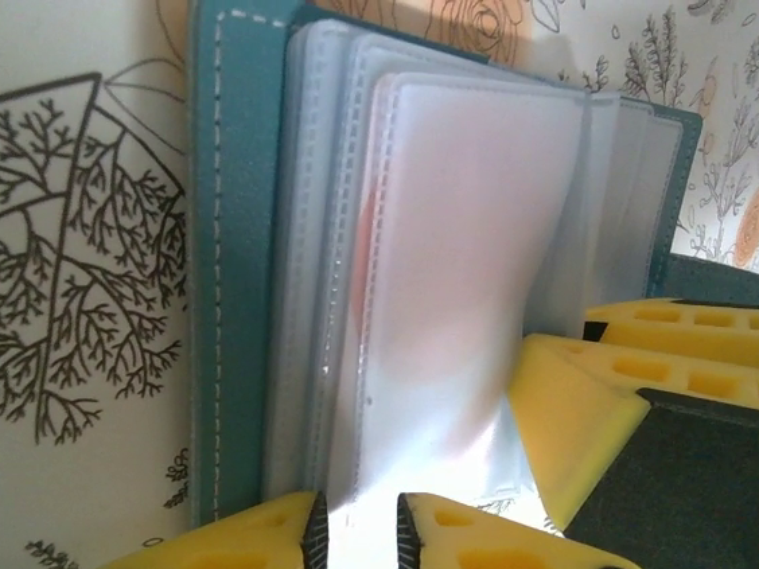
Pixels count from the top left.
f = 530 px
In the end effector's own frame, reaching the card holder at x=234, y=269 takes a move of 18 millimeters to the left, 47 millimeters up and 2 millimeters back.
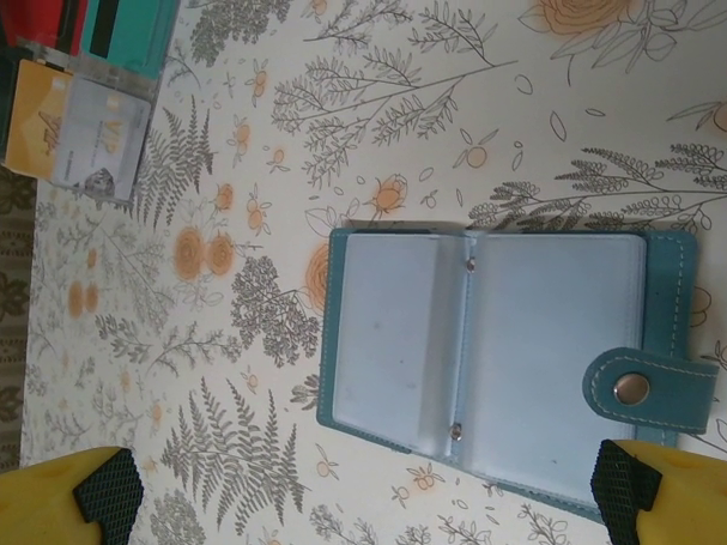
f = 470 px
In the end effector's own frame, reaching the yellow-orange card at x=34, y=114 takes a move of 256 millimeters to the left, 41 millimeters up and 320 millimeters forward.
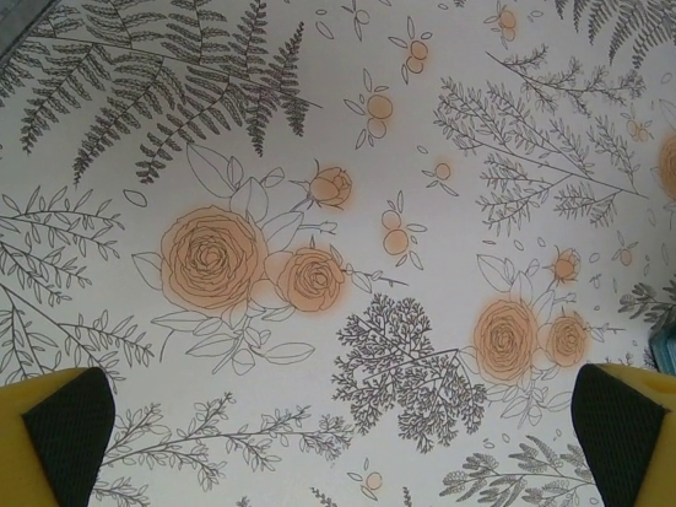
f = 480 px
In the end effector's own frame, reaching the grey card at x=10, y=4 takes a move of 112 millimeters to the left, 65 millimeters up and 106 millimeters forward.
